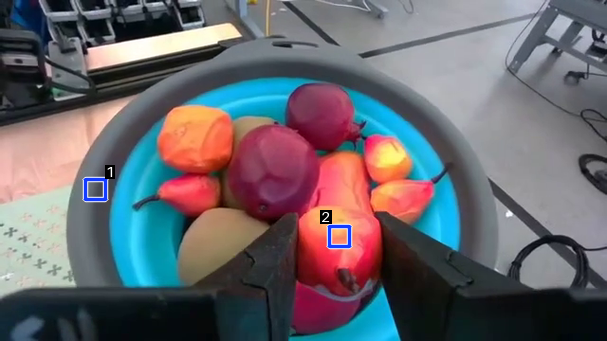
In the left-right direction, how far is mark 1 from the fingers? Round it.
4 inches to the left.

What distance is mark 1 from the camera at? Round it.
~5 inches.

